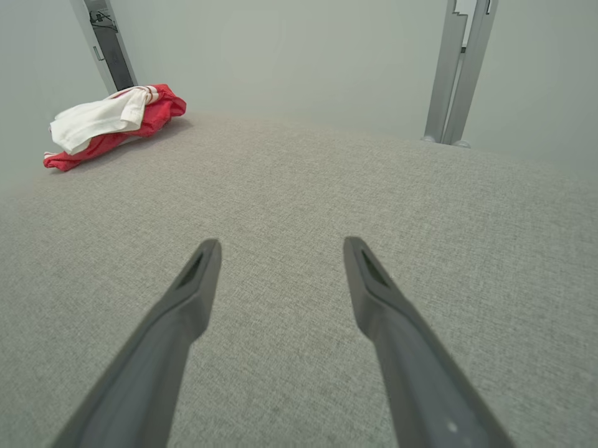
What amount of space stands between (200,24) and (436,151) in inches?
30.16

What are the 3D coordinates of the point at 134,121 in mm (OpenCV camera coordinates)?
(-219, -138, 390)

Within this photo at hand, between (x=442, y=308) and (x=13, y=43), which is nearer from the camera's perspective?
(x=442, y=308)

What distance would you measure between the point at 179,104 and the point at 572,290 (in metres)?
0.479

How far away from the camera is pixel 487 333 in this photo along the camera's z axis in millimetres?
173

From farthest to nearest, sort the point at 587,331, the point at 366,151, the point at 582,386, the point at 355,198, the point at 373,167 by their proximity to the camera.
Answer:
the point at 366,151 > the point at 373,167 > the point at 355,198 > the point at 587,331 > the point at 582,386

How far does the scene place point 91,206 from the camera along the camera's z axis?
30.6 centimetres

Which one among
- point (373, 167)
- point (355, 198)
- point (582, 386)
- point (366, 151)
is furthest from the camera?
point (366, 151)

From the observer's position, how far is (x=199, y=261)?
94 millimetres

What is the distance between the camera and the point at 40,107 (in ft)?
2.248

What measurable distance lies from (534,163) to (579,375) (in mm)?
251

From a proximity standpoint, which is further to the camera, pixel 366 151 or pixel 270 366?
pixel 366 151

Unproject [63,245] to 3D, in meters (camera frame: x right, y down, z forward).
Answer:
(-0.217, 0.020, 0.262)

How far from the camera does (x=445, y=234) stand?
235 millimetres

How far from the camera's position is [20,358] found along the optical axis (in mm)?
188

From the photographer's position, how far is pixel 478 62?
1.871ft

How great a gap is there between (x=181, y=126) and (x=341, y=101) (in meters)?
0.409

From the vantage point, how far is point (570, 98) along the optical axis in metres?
0.533

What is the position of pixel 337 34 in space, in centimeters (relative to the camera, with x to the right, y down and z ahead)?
(8.1, -40.4, 65.7)

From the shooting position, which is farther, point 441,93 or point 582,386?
point 441,93

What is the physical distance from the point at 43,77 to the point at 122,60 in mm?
363

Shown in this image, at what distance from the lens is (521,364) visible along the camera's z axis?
16.0cm

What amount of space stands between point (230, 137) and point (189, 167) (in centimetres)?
9.3
